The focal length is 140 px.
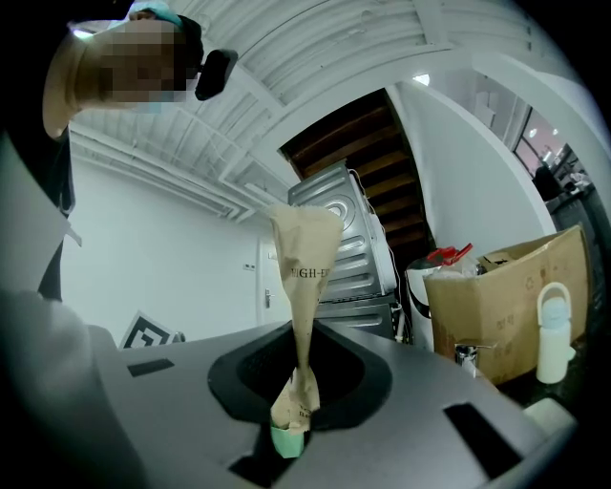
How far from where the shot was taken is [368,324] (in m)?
0.542

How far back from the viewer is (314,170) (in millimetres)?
1554

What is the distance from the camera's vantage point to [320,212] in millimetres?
90

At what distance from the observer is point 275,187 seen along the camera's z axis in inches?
79.02

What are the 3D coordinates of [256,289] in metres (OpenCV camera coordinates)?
(-0.822, 0.702, 2.237)

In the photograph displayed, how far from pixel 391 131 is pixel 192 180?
2.220 meters

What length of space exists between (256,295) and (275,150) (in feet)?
6.783

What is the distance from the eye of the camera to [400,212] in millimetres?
1694

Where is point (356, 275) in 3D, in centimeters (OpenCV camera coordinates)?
(22.7, 13.0, 63.0)

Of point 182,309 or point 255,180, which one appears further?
point 255,180

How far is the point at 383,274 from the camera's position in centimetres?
59.1

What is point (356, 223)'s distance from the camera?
69.1cm

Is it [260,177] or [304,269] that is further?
[260,177]

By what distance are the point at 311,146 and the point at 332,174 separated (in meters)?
0.813

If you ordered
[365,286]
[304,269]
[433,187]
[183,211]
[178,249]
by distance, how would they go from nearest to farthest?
[304,269] → [365,286] → [433,187] → [178,249] → [183,211]

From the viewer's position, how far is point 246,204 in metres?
1.915

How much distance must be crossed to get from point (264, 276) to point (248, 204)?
1.223m

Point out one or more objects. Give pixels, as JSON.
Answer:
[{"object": "cardboard box", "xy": [507, 286]}]
